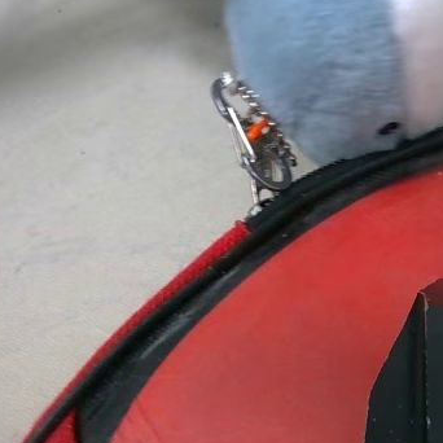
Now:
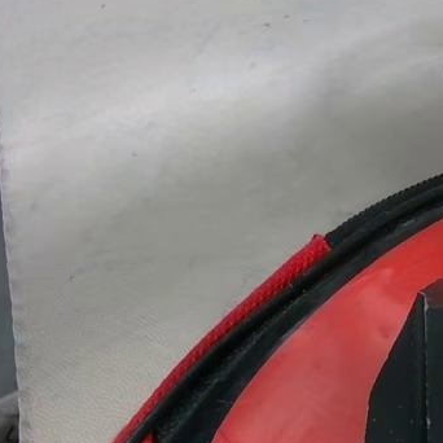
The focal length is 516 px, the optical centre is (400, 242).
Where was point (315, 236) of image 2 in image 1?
[236, 222]
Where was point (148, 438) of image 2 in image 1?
[70, 414]
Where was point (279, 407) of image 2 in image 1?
[199, 380]
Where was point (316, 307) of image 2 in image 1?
[240, 287]
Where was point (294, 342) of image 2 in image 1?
[217, 320]
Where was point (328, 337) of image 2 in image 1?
[249, 314]
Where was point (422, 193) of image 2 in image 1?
[343, 176]
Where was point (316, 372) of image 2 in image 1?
[236, 346]
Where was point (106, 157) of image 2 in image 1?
[55, 158]
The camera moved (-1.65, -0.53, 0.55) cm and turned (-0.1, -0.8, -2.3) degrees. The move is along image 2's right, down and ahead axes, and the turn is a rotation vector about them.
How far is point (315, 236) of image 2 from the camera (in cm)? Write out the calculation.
Same point in image 1: (236, 222)
Lens distortion: small
Without the rotation = (236, 222) rotated by (0.1, 0.8, 2.3) degrees = (245, 215)
Parallax in x = 245 − 315 = -70 px
Pixels from centre = 245 − 400 = -155 px
Depth = (focal length × move right − pixels from centre × move ahead) / parallax = (516 × (-1.65) − (-155) × 0.55) / (-70) = (-851.4 − (-85.25)) / (-70) = -766.15 / (-70) = 10.9 cm
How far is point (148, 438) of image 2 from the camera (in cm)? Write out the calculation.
Same point in image 1: (70, 414)
Lens distortion: small
Without the rotation = (70, 414) rotated by (0.1, 0.8, 2.3) degrees = (74, 398)
Parallax in x = 74 − 148 = -74 px
Pixels from centre = 74 − 400 = -326 px
Depth = (focal length × move right − pixels from centre × move ahead) / parallax = (516 × (-1.65) − (-326) × 0.55) / (-74) = (-851.4 − (-179.3)) / (-74) = -672.1 / (-74) = 9.1 cm
